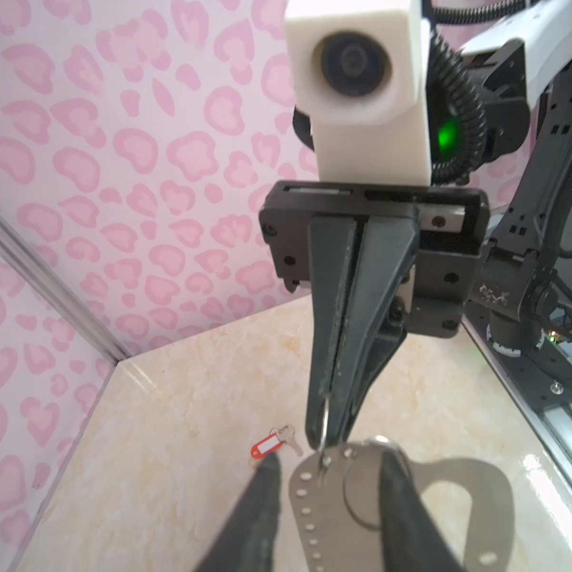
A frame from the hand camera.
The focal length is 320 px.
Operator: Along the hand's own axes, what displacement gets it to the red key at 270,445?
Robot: left by 7.4 centimetres, down by 30.1 centimetres and forward by 24.8 centimetres
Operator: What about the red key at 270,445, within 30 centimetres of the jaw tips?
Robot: no
